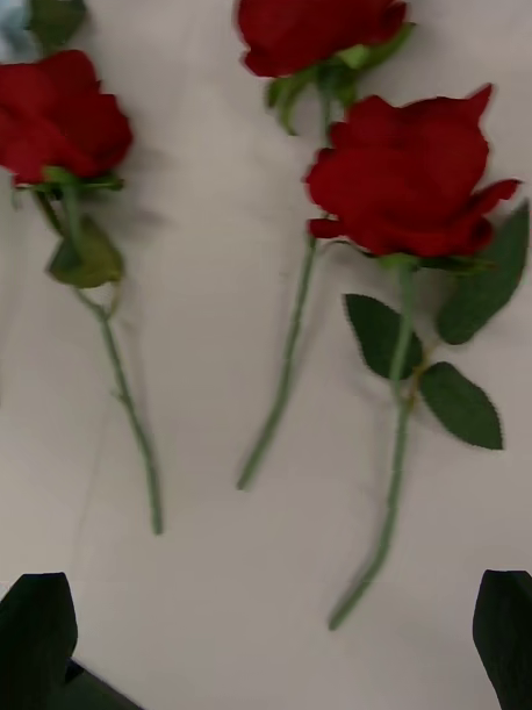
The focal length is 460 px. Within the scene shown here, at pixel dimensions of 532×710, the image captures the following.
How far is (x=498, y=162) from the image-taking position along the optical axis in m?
0.221

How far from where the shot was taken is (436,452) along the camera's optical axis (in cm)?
25.4

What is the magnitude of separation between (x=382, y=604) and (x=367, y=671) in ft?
0.172

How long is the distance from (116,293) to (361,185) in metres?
0.187

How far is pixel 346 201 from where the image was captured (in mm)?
192

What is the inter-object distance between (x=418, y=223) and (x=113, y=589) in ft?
1.168

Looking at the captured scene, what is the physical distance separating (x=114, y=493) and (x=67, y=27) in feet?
1.047

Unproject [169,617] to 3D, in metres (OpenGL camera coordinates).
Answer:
(-0.075, -0.203, -0.348)

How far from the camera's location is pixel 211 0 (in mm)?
258

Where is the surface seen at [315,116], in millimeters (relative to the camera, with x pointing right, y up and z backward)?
(27, 130, -248)

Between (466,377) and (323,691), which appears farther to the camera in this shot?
(323,691)

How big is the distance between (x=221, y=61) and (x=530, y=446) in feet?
0.895

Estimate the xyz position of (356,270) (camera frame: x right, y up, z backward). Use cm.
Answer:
(5.0, 4.7, -25.4)

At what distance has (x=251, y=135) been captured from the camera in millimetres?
263

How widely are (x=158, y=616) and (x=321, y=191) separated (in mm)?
334

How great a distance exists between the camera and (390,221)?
187 mm

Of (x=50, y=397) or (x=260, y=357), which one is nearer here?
(x=260, y=357)

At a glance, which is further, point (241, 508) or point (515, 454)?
point (241, 508)

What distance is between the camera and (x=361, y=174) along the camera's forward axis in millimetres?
182

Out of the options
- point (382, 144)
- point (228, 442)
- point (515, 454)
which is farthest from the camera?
point (228, 442)

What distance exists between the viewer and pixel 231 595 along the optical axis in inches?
12.69

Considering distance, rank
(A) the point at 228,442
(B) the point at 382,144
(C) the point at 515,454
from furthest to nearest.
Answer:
(A) the point at 228,442 > (C) the point at 515,454 > (B) the point at 382,144

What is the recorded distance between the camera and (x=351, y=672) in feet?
0.977
